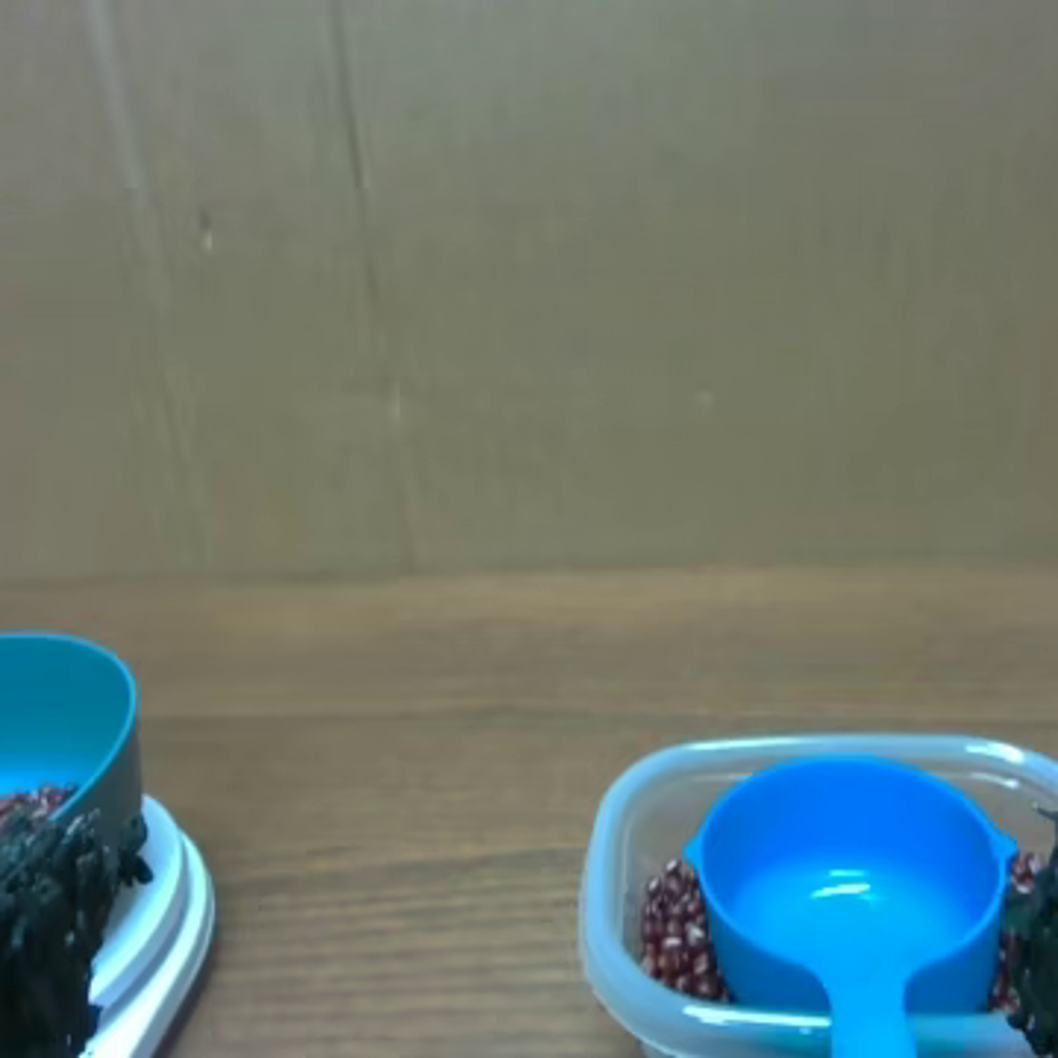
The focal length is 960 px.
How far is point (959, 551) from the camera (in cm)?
59.9
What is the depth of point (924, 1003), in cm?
23.7
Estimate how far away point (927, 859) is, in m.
0.302
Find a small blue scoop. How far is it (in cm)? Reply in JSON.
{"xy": [844, 853], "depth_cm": 31.8}
